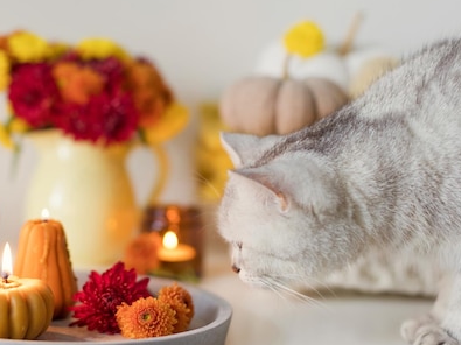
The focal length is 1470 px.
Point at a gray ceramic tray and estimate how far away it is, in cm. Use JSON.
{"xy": [54, 344], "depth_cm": 107.4}
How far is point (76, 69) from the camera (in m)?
1.369
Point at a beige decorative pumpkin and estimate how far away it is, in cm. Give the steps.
Location: (278, 104)
Opposite edges: (221, 110), (347, 97)
Size in the image = √((347 - 221)² + (110 - 97)²) = 127 px
True size ≈ 11.9 cm
Depth = focal length × true size / size in the image = 1470 × 11.9 / 127 = 137.7 cm
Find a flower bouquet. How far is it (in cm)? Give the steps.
Location: (81, 131)
Opposite edges: (36, 35), (130, 240)
Size in the image = √((130 - 36)² + (240 - 35)²) = 226 px
True size ≈ 21.6 cm
Depth = focal length × true size / size in the image = 1470 × 21.6 / 226 = 140.5 cm
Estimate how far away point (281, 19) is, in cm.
154.9
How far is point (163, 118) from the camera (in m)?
1.429
